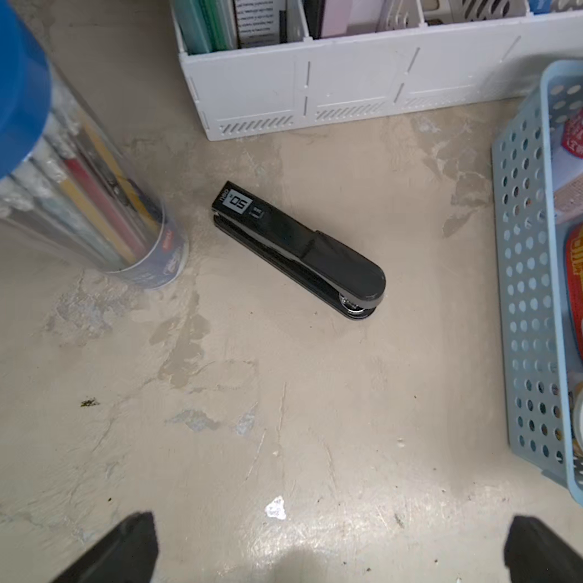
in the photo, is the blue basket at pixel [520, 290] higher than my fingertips Yes.
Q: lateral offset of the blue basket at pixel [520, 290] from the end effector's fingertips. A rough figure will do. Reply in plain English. 15 cm to the right, roughly.
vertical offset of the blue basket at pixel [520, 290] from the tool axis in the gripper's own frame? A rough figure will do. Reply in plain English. It's 3 cm down.
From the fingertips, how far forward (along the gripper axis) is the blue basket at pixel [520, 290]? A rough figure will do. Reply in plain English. 22 cm or so.
